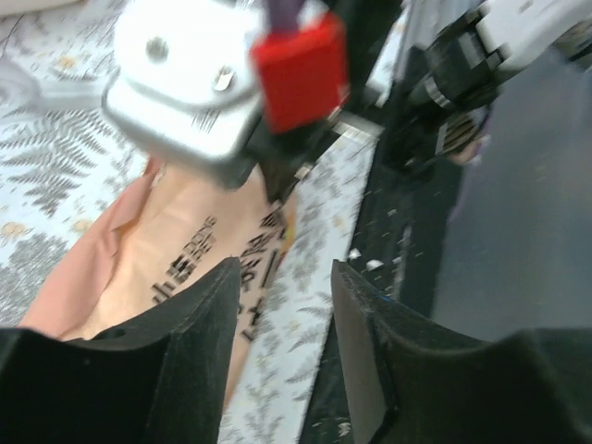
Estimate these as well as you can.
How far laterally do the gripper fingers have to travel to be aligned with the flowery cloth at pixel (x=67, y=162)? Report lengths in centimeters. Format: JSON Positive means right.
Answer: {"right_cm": -22}
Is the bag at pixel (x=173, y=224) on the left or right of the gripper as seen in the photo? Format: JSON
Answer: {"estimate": "left"}
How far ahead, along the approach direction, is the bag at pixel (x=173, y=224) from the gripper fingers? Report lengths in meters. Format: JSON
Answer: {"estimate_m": 0.07}
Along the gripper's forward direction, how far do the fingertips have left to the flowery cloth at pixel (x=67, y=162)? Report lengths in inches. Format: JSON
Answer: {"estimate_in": 8}
